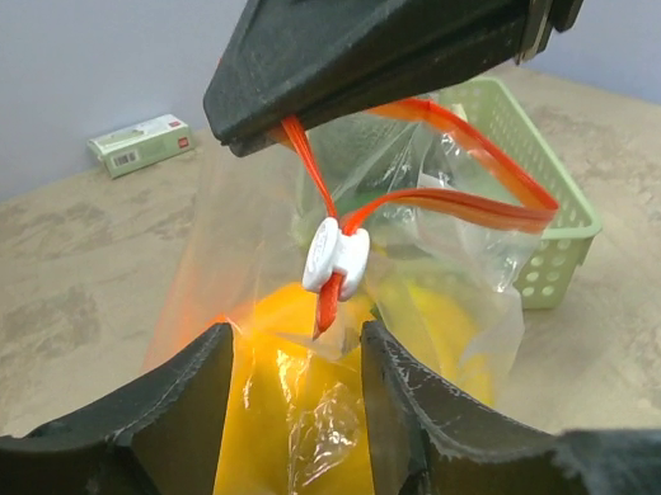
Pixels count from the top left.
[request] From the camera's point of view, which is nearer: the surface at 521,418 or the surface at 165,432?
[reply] The surface at 165,432.
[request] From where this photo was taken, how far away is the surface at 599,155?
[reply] ~564 mm.
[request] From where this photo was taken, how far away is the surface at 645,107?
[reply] ~654 mm.
